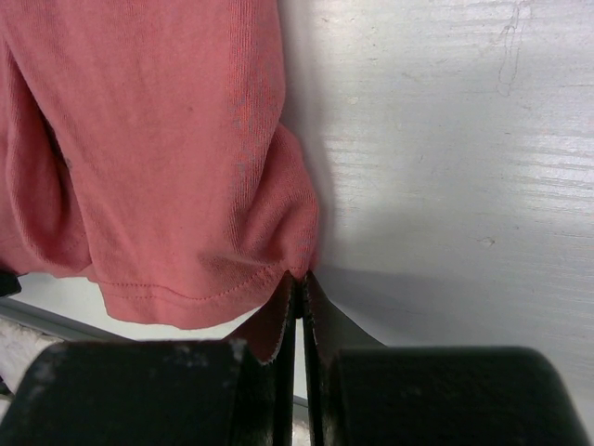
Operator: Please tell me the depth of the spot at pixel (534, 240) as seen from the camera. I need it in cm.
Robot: It's roughly 10.9 cm from the lens.
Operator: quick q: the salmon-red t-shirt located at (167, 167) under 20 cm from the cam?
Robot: Yes
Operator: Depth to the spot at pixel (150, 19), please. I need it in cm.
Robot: It's roughly 12.1 cm from the lens.
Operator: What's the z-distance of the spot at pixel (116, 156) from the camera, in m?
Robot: The spot at pixel (116, 156) sits about 0.148 m away.
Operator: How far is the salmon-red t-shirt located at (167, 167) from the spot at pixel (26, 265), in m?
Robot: My estimate is 0.151 m.
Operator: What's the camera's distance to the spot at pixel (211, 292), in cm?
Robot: The depth is 14.6 cm.
